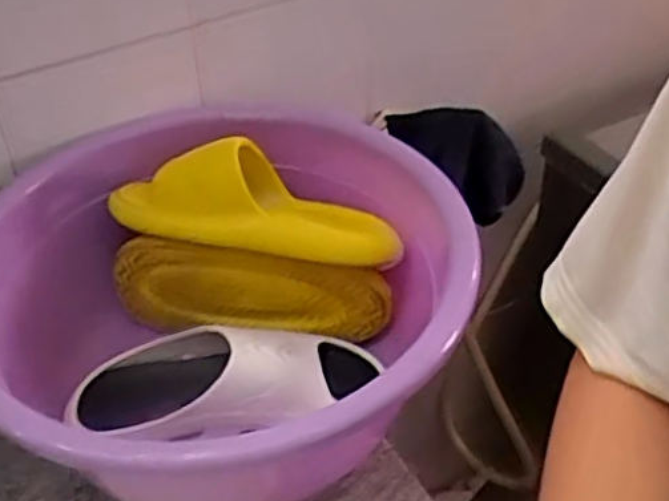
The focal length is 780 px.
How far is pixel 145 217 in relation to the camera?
0.708m

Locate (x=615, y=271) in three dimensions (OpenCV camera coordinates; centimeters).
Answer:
(14.1, 1.1, 40.8)

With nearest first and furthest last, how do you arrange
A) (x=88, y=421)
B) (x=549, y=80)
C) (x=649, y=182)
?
(x=649, y=182) < (x=88, y=421) < (x=549, y=80)

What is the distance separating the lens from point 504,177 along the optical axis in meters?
0.913

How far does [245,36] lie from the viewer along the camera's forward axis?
0.794m

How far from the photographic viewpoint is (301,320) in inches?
30.06

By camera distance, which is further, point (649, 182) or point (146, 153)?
point (146, 153)

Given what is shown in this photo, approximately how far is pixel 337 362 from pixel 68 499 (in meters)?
0.265

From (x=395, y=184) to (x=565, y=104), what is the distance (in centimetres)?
43.0

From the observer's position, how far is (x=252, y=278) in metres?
0.728

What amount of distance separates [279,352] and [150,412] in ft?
0.433

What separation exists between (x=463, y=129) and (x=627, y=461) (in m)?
0.484

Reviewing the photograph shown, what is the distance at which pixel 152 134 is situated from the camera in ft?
2.486

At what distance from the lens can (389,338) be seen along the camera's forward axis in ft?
2.524

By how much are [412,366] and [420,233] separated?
231mm

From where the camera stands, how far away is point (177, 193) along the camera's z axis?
702mm

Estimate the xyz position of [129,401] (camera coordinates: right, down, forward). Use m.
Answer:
(-0.184, 0.136, 0.691)

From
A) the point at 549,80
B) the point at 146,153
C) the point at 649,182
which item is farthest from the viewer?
the point at 549,80

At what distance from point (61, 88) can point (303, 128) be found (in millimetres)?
234

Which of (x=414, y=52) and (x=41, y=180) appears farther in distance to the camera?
(x=414, y=52)

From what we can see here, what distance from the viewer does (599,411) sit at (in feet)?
1.411

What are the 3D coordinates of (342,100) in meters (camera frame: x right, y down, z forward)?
(0.008, -0.174, 0.914)

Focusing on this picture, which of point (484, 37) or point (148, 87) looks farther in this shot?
point (484, 37)
